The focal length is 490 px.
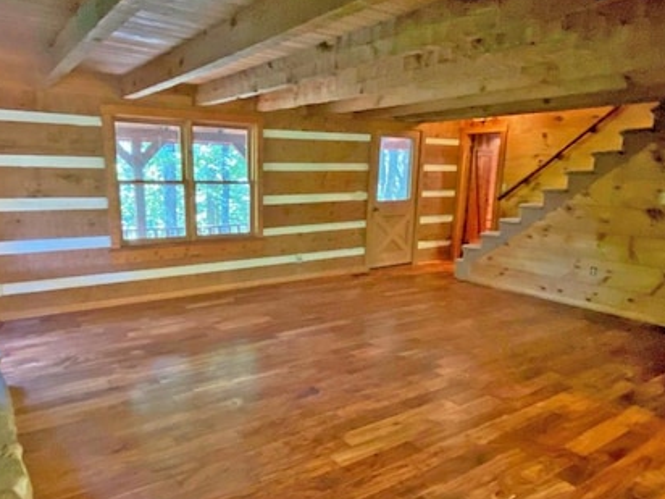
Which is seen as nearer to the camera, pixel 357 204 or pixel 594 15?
pixel 594 15

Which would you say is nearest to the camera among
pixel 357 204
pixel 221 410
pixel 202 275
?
pixel 221 410

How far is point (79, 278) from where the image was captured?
14.8ft

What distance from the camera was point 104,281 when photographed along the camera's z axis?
15.2 ft

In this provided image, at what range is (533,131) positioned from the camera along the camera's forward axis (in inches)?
290

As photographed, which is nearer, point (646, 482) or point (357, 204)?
point (646, 482)

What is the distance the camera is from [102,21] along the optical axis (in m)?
2.34

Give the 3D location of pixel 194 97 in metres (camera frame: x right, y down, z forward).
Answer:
(-1.41, -1.51, 4.95)

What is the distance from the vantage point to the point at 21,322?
404 cm

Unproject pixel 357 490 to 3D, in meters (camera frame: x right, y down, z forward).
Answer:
(0.10, 1.05, 2.08)

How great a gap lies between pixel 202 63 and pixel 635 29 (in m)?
2.29

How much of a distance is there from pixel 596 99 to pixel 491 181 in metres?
3.21

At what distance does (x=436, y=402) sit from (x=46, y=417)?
224cm

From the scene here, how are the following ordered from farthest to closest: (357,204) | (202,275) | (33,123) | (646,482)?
(357,204)
(202,275)
(33,123)
(646,482)

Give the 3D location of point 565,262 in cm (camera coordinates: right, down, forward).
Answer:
(248, 16, 554)

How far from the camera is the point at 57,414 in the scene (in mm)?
2555

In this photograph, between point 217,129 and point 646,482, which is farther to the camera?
point 217,129

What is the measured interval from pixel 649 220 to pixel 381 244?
3.08 m

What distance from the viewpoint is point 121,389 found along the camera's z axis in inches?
114

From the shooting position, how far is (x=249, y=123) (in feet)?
17.9

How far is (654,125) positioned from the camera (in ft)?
16.4

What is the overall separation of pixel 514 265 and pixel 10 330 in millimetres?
5284

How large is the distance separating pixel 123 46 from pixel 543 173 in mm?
5902
